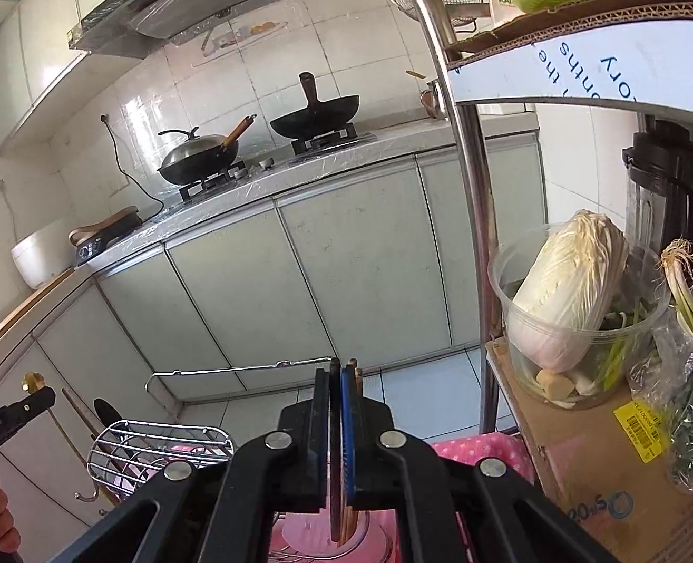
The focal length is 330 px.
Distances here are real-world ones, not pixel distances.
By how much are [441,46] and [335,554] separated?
1.570 ft

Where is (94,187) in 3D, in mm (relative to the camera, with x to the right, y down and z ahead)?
(-1349, -527, 1306)

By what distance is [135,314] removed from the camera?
1017mm

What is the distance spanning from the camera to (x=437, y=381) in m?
1.06

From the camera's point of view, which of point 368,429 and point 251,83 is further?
point 251,83

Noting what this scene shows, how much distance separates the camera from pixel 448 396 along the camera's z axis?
0.99 m

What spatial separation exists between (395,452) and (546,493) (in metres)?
0.32

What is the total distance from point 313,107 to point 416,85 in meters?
0.58

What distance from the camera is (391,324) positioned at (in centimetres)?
104.4

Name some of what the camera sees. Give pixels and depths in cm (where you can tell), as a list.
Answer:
- steel shelf post (474, 209): 38.7 cm
- black spoon (105, 412): 23.9 cm
- dark chopstick (334, 478)
- wire basket (158, 441)
- cabbage (569, 288): 29.0 cm
- cardboard box (595, 473)

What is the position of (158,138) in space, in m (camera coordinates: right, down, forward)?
(-0.873, -0.682, 1.231)

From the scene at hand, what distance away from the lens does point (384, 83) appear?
3.807ft

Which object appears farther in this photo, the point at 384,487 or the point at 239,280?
the point at 239,280

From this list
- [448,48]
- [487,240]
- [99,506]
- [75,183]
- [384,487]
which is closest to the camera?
[384,487]

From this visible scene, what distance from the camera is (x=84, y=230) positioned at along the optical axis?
2.891ft

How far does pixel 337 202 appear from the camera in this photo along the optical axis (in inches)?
33.43

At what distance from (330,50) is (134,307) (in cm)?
127.3

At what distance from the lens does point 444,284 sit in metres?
0.97
